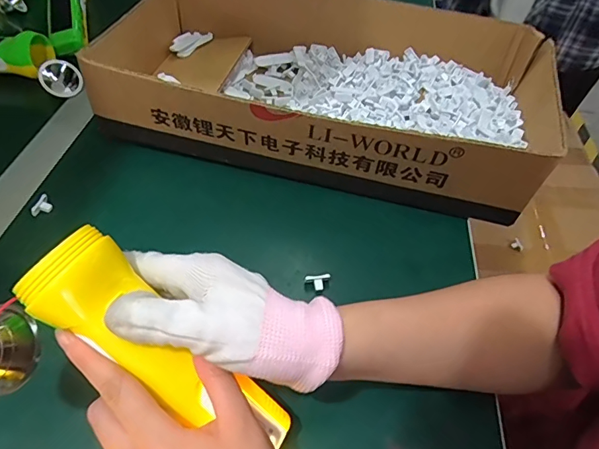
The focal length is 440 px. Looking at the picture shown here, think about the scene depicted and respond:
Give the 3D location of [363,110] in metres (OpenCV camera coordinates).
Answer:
(0.070, -0.126, 0.486)

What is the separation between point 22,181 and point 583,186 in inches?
32.42

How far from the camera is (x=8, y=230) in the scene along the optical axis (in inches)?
14.71

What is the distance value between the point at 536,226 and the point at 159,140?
0.561m

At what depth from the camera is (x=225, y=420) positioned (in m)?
0.223

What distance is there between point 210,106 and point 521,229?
0.513 m

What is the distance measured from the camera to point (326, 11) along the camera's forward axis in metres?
0.533

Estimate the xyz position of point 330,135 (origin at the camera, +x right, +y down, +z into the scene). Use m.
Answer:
(0.026, -0.075, 0.369)

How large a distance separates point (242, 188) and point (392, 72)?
231 millimetres

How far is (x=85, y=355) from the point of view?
22.2 cm

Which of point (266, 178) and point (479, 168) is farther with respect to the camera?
point (266, 178)

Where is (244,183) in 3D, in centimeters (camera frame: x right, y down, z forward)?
(-5.3, -4.0, 42.3)

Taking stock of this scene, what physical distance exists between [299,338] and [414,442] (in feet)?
0.393

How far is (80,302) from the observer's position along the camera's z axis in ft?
0.733

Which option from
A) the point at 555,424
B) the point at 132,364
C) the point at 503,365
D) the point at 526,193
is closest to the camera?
the point at 132,364

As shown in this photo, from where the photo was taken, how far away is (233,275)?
238mm

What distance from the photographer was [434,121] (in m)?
0.440

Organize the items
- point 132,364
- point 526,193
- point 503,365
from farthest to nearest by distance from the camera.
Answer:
point 526,193 → point 503,365 → point 132,364

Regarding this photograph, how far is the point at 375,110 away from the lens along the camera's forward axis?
1.588 ft

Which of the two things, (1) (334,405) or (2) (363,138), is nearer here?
(1) (334,405)

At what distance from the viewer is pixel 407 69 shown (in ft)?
1.665

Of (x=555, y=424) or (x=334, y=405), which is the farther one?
(x=555, y=424)

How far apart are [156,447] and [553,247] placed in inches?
25.24
